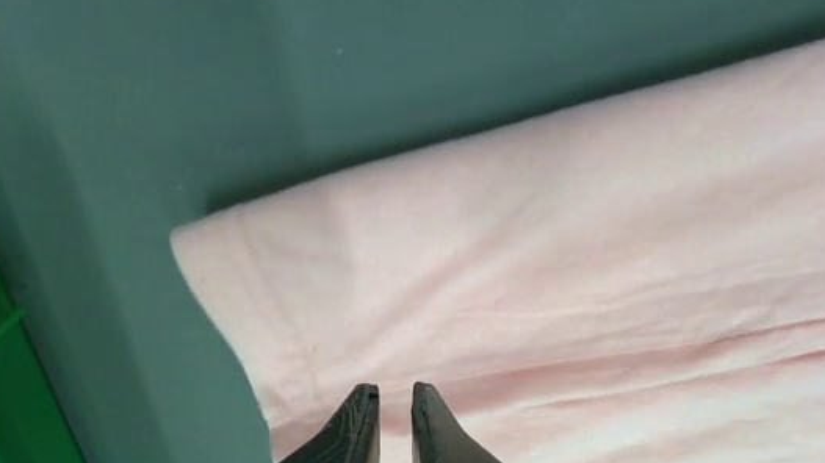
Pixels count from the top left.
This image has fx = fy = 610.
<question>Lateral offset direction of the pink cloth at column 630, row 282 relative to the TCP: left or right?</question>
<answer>right</answer>
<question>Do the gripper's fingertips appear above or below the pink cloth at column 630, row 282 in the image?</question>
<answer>below</answer>
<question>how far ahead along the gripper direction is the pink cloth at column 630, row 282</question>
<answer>approx. 0.057 meters</answer>
